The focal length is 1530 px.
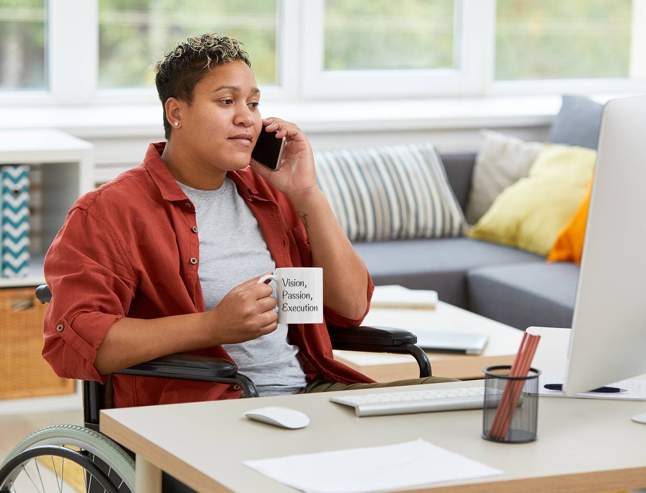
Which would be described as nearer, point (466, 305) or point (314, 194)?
point (314, 194)

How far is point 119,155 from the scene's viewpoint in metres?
6.24

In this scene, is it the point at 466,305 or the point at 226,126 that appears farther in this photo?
the point at 466,305

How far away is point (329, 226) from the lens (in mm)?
3130

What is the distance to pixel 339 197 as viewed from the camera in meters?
6.39

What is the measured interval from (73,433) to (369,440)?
688mm

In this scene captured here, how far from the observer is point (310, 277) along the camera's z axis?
2537mm

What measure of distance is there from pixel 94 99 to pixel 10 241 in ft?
5.67

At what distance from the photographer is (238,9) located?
707 centimetres

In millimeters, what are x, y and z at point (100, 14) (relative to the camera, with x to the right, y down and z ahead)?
(-970, -1014, 6670)

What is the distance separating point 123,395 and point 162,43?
172 inches

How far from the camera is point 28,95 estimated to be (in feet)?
21.6

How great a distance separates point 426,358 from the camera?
2.99m

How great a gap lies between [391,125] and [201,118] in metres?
4.09

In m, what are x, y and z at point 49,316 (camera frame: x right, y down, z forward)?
(-0.47, 0.12, 2.62)

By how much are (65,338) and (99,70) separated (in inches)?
173

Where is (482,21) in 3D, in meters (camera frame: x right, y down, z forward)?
(0.81, -1.15, 7.80)

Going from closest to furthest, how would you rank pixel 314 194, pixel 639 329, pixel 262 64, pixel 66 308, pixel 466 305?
pixel 639 329
pixel 66 308
pixel 314 194
pixel 466 305
pixel 262 64

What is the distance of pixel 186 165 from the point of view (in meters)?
3.04

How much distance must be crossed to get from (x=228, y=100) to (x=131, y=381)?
0.60 m

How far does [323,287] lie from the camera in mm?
2948

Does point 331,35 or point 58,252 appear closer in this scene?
point 58,252

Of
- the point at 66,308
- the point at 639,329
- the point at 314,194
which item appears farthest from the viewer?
the point at 314,194
